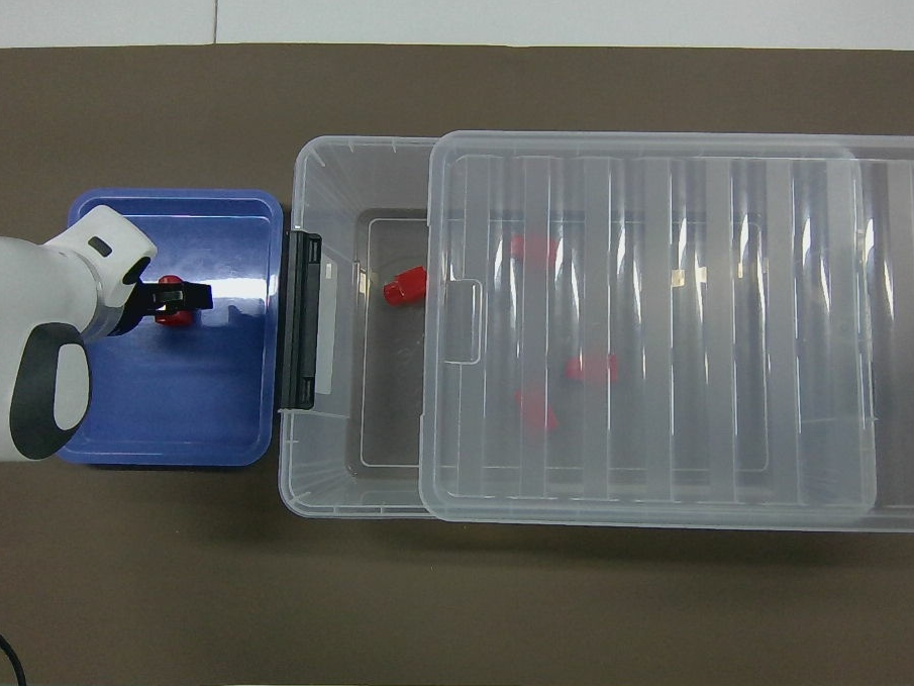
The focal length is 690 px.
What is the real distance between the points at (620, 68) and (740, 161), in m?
0.270
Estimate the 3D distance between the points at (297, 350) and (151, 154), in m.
0.401
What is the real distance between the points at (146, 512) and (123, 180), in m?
0.417
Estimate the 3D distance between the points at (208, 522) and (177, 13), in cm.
65.9
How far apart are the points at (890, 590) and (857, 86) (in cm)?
62.6
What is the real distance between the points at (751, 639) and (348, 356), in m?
0.587
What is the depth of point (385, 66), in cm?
89.2
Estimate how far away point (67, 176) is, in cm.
88.4
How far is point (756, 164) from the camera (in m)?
0.705
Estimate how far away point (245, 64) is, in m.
0.892
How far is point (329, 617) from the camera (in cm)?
81.8
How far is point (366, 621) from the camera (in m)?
0.818
